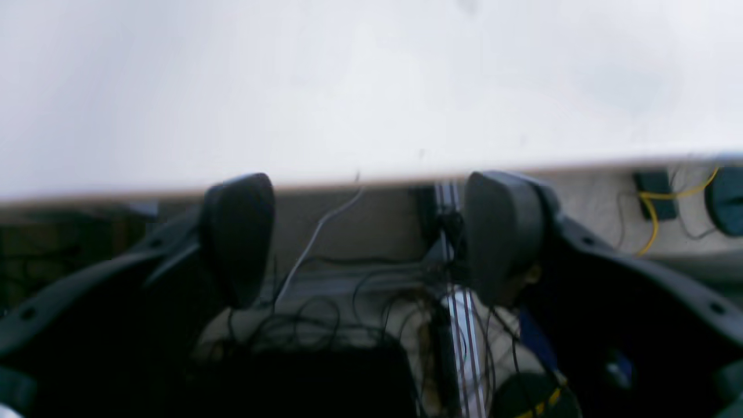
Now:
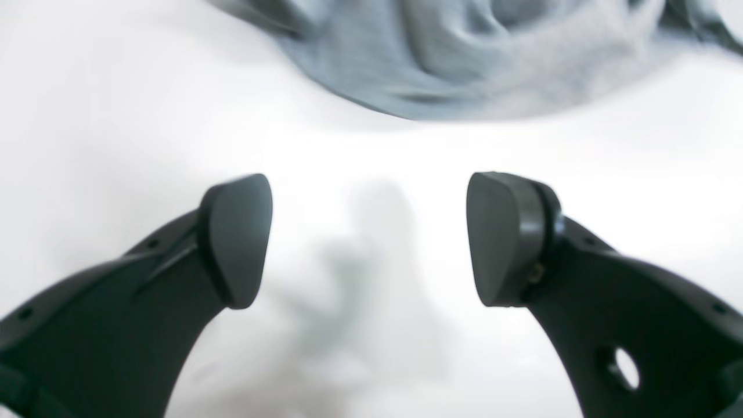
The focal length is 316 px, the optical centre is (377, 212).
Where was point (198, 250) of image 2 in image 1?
on the gripper
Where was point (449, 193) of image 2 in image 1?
out of view
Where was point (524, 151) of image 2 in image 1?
out of view
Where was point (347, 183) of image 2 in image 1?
out of view
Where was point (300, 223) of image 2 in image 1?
out of view
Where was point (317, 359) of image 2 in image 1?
out of view
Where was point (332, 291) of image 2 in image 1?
out of view
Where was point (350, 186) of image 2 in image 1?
out of view
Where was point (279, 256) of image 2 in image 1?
out of view
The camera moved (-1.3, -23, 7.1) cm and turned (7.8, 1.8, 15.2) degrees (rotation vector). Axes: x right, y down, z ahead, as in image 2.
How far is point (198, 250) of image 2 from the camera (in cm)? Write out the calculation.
Match in image 1: it moves with the camera, so can't triangulate
Depth ~ 7.4 cm
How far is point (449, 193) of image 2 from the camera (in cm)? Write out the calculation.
Match in image 1: out of view, so can't triangulate
Depth ~ 20.6 cm
